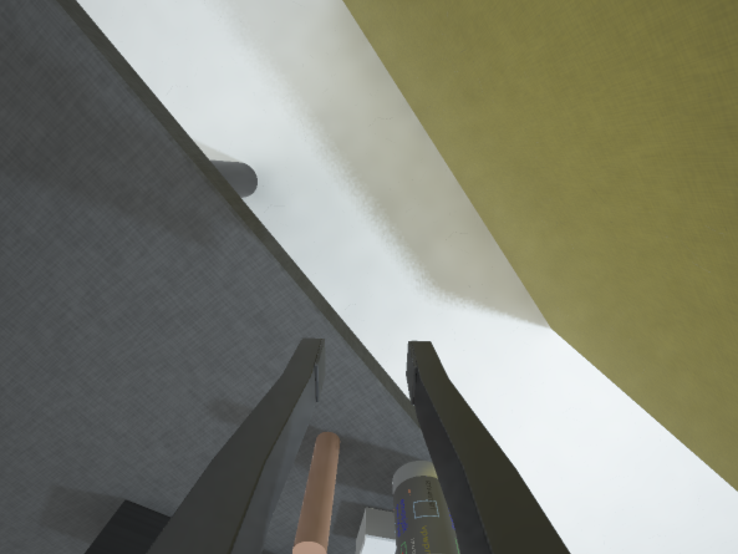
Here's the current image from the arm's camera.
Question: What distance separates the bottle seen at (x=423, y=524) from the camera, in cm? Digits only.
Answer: 23.1

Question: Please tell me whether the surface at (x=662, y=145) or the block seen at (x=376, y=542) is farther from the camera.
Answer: block seen at (x=376, y=542)

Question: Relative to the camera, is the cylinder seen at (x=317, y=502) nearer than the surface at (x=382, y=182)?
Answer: Yep

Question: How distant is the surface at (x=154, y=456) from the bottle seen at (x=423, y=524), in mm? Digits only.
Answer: 235

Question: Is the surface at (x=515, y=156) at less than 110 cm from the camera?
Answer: Yep

